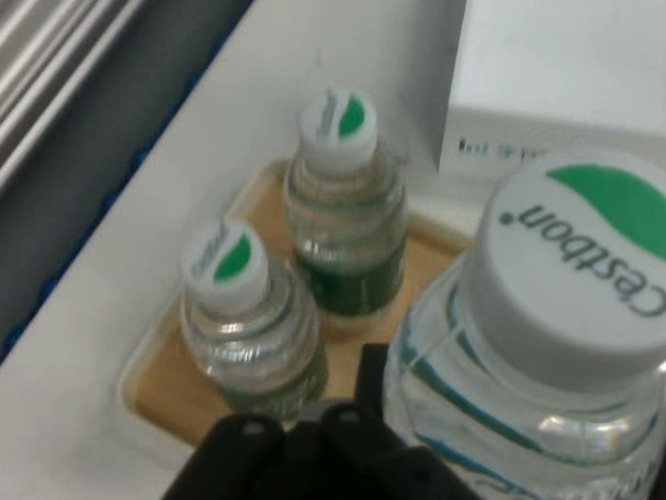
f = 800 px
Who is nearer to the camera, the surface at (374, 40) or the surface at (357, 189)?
the surface at (357, 189)
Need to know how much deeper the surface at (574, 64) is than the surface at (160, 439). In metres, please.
approx. 0.094 meters
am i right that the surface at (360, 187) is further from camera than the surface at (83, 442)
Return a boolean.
false
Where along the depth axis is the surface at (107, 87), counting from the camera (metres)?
approx. 0.612 meters
